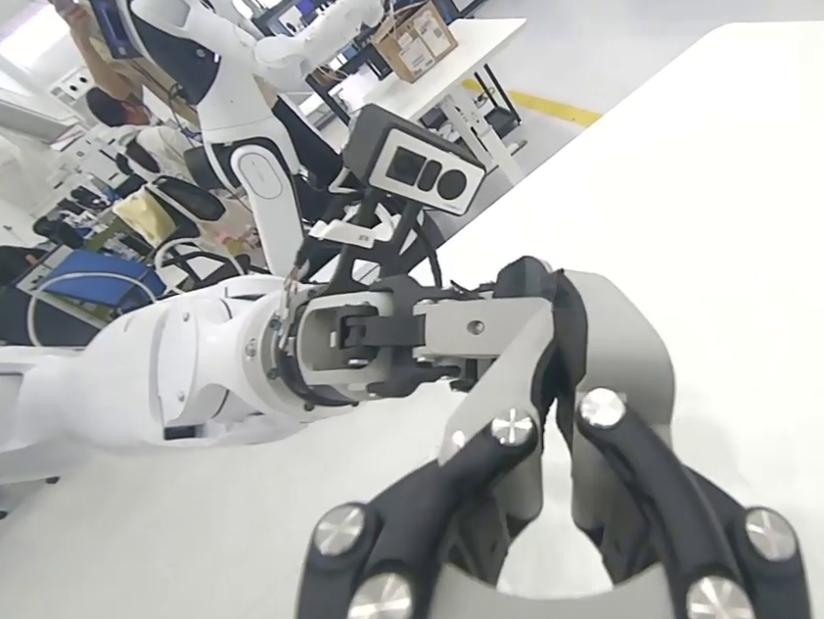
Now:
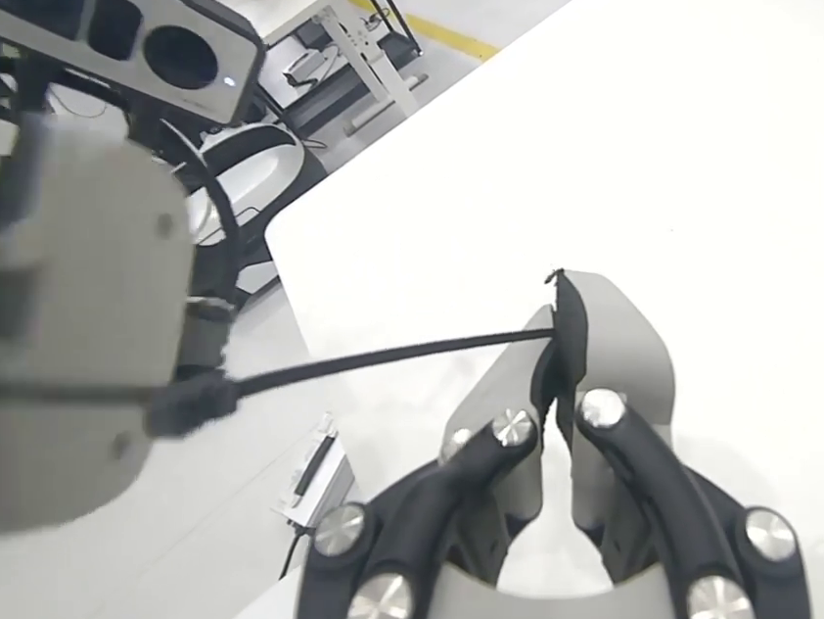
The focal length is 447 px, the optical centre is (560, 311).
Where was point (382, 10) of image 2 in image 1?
[488, 90]
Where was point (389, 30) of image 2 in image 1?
[494, 106]
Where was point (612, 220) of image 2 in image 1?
[701, 271]
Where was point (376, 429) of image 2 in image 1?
hidden
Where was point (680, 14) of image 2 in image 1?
[765, 74]
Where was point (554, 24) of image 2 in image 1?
[643, 95]
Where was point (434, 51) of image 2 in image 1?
[533, 119]
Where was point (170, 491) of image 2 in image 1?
[305, 513]
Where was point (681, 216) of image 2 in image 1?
[769, 266]
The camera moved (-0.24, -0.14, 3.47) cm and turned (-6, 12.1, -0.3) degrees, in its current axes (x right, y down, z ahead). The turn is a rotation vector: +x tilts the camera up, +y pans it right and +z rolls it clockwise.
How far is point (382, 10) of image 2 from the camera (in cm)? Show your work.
Same point in image 1: (488, 90)
Lens distortion: small
With the camera's turn undone = (488, 90) rotated by (6, -12.1, 0.3) degrees = (379, 11)
Parallax in x = 379 - 382 = -3 px, too small to triangulate
Depth by eye ≈ 233.0 cm
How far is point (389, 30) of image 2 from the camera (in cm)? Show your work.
Same point in image 1: (494, 106)
Lens distortion: small
With the camera's turn undone = (494, 106) rotated by (6, -12.1, 0.3) degrees = (387, 31)
Parallax in x = 387 - 389 = -2 px, too small to triangulate
Depth by eye ≈ 233.4 cm
